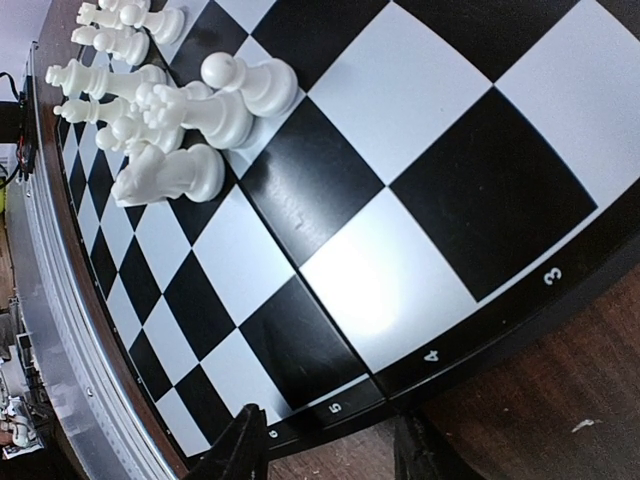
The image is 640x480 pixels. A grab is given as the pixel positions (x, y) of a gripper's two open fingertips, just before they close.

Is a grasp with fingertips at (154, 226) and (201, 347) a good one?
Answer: No

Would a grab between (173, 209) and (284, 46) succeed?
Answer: Yes

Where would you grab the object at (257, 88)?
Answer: [[191, 86], [240, 170]]

